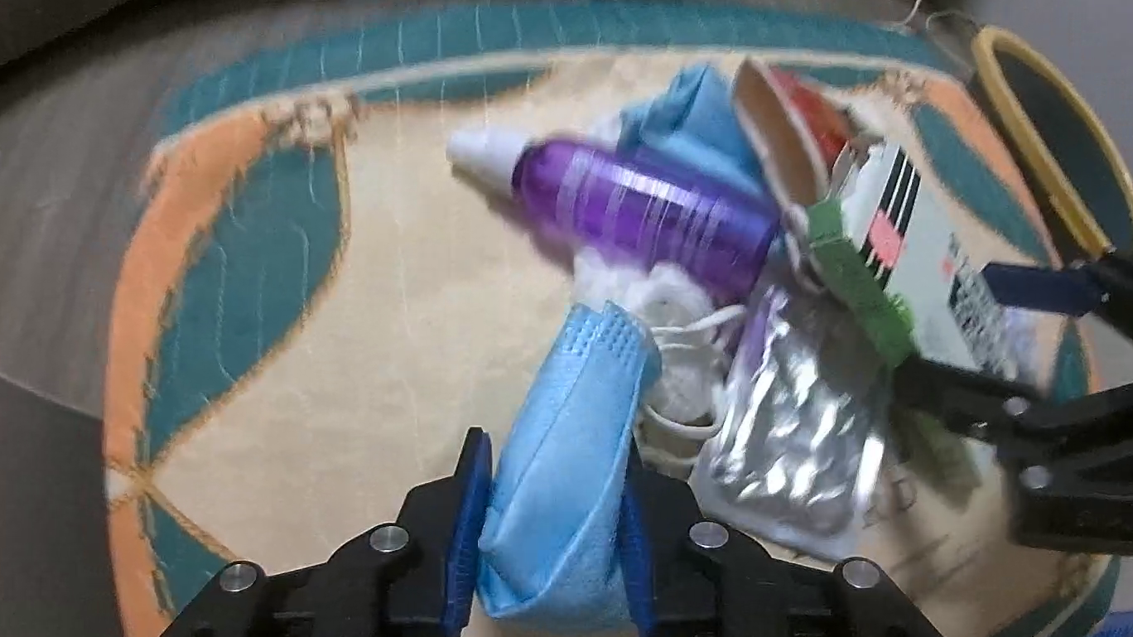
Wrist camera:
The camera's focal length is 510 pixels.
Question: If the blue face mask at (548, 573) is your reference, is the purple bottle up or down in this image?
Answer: Up

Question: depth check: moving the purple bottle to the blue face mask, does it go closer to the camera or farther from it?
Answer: Closer

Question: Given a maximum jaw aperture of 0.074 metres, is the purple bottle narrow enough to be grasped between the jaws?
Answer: Yes

